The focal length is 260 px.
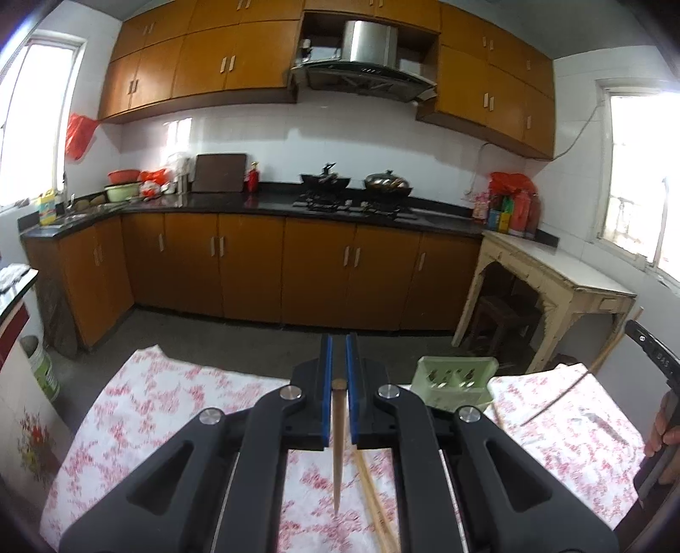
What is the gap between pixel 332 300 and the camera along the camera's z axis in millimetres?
1521

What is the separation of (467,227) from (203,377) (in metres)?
1.619

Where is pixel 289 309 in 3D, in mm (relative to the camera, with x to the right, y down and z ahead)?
(-301, 190, 1535)

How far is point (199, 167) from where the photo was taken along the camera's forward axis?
5.232 ft

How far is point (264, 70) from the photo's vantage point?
1123mm

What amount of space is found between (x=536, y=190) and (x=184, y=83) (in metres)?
2.706

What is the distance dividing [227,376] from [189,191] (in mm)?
1763

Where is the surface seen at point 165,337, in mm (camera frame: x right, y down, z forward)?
(-1060, 365, 1310)

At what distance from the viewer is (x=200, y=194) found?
1.594 meters

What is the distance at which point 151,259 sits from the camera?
133.7 cm

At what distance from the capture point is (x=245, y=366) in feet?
4.122

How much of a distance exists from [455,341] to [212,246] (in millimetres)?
1626

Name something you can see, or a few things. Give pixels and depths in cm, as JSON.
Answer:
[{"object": "floral cloth", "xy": [169, 404], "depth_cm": 33.2}, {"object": "green holder", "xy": [456, 380], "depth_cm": 33.3}]

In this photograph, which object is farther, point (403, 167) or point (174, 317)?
point (403, 167)

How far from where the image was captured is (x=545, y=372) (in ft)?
1.639

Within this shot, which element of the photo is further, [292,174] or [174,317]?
[292,174]

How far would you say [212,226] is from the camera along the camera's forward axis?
1.291 m

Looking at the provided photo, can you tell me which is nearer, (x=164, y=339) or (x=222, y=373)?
(x=222, y=373)
